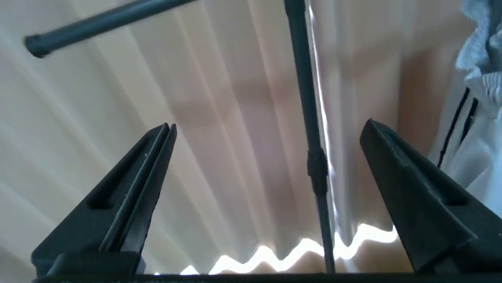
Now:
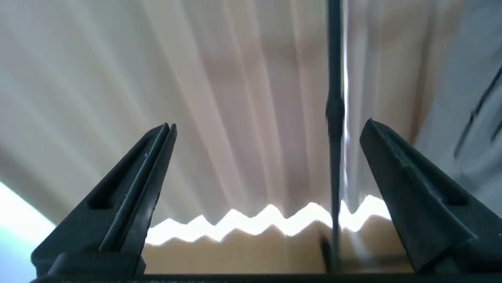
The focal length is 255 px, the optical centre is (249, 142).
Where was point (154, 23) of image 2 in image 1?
[115, 77]
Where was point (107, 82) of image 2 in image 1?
[70, 141]
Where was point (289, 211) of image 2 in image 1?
[283, 252]
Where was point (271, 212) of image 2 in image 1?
[263, 253]
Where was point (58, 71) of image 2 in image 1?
[13, 134]
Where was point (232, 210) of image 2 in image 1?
[223, 256]
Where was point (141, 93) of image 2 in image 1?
[109, 148]
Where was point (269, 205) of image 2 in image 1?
[261, 247]
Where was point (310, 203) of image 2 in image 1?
[302, 239]
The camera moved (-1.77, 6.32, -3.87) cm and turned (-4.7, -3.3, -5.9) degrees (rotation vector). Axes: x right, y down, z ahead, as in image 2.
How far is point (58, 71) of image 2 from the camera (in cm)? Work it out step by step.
Same point in image 1: (13, 134)
Lens distortion: too large to triangulate
Estimated depth ≈ 65.5 cm
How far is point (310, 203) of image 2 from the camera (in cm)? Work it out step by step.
Same point in image 1: (302, 239)
Lens distortion: small
Corrected for the turn = (302, 239) rotated by (4.7, 3.3, 5.9) degrees = (307, 222)
Shift in y = 222 - 203 = 19 px
Pixels from centre = 222 - 142 = 80 px
Depth = (focal length · move down - pixels from centre · move ahead) / shift = (255 · 6.32 - 80 · (-3.87)) / 19 = (1611.6 - (-309.6)) / 19 = 1921.2 / 19 = 101.1 cm
